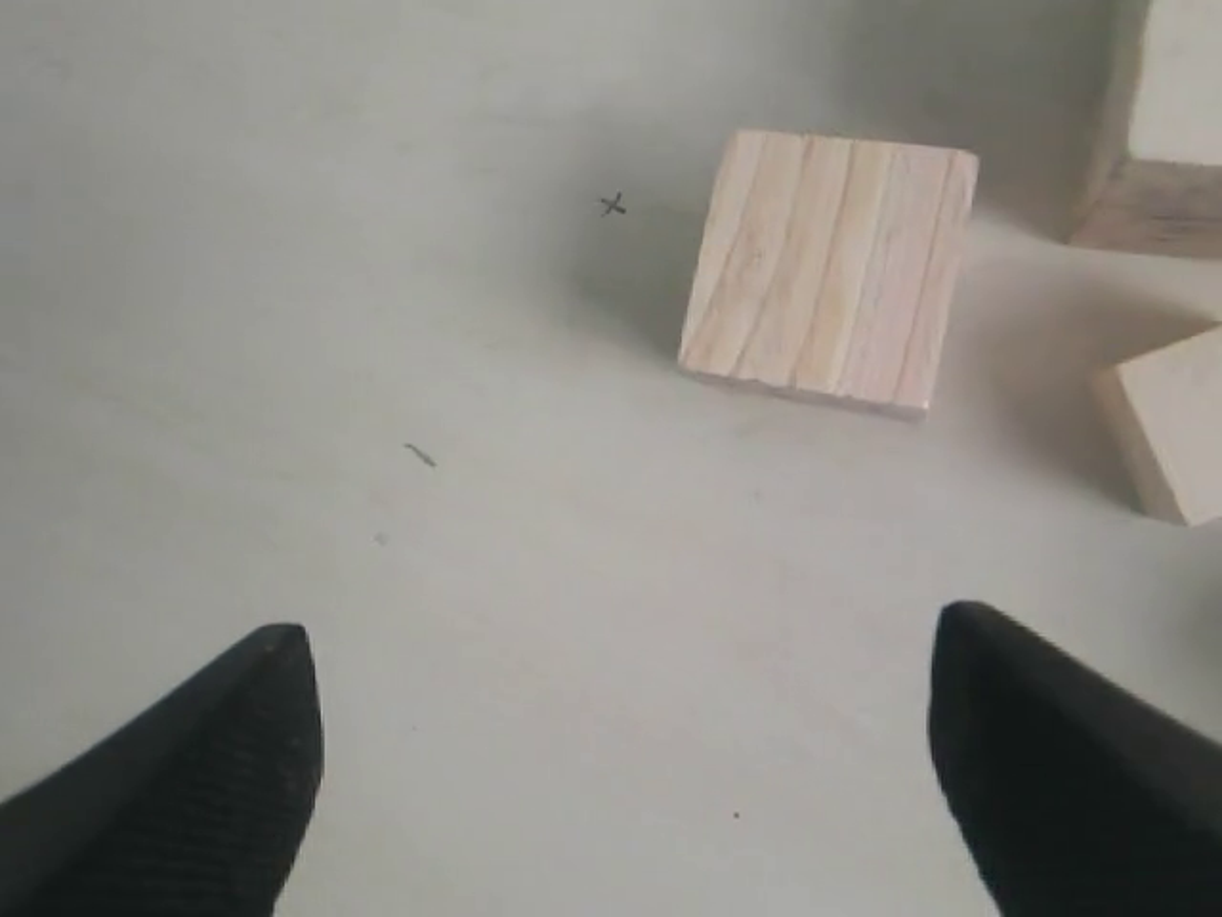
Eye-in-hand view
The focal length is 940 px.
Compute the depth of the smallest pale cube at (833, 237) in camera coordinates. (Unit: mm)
224 mm

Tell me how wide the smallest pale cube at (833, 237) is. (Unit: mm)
59 mm

